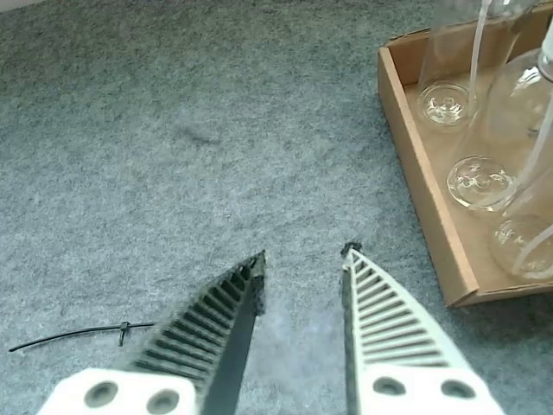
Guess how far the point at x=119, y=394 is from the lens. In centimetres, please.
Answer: Close to 7.2 centimetres.
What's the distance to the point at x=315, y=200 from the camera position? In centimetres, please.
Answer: The camera is 24.8 centimetres from the point at x=315, y=200.
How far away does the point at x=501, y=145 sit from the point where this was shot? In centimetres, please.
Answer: 22.6 centimetres, roughly.
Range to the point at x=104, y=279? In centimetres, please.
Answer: 25.3 centimetres or so.
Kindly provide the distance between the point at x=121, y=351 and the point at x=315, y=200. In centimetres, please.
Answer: Estimated: 14.9 centimetres.
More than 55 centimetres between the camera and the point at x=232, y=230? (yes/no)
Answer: No
